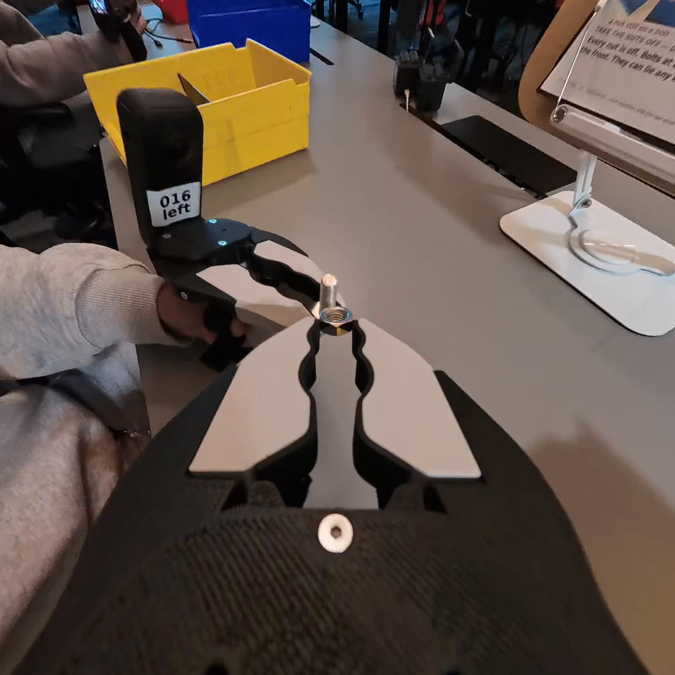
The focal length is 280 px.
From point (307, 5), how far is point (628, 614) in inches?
46.39

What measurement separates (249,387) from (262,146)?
503 mm

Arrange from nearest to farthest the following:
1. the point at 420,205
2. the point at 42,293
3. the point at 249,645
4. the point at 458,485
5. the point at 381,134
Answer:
the point at 249,645
the point at 458,485
the point at 42,293
the point at 420,205
the point at 381,134

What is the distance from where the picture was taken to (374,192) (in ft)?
1.465

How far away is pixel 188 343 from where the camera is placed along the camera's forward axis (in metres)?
0.289

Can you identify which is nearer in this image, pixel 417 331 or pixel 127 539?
pixel 127 539

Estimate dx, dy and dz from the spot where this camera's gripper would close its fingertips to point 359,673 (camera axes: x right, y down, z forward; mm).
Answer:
(3, 51, -109)

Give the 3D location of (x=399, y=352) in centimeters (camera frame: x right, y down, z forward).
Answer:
(2.3, 0.6, 10.5)

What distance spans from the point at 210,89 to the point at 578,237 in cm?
65.4

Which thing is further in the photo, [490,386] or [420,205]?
[420,205]

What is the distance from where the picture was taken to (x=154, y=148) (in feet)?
0.563

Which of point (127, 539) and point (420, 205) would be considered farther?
point (420, 205)

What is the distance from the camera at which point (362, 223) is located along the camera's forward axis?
408mm

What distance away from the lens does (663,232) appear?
389 millimetres

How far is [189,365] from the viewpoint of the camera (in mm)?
294

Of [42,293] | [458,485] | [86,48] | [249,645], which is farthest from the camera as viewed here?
[86,48]

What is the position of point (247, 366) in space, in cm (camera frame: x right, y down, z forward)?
(-3.0, 1.0, 9.6)

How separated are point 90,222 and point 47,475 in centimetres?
172.0

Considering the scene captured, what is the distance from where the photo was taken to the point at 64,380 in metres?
0.327

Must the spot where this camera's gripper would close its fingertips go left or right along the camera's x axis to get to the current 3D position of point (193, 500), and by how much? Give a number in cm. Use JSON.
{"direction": "left", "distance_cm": 2.9}

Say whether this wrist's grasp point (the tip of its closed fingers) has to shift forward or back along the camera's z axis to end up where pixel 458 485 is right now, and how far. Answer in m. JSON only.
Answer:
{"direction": "back", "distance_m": 0.083}

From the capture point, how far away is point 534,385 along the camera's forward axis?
278mm

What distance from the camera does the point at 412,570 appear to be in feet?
0.151

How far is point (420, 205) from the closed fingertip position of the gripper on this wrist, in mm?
364

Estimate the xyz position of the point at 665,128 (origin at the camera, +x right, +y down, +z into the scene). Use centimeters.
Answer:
(26.2, -16.7, 22.6)

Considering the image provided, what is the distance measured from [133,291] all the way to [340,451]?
0.229 meters

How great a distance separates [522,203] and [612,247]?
0.132m
